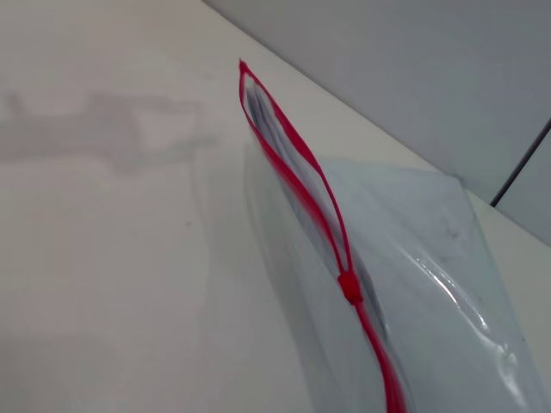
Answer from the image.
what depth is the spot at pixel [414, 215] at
~392 mm

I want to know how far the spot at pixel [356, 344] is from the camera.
~305 mm

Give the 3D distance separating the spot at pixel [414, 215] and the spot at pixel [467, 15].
~146 mm

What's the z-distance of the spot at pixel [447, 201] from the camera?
~410 mm

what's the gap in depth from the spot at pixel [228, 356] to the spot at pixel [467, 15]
~86 mm

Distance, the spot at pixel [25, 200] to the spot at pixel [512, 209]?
~349 mm

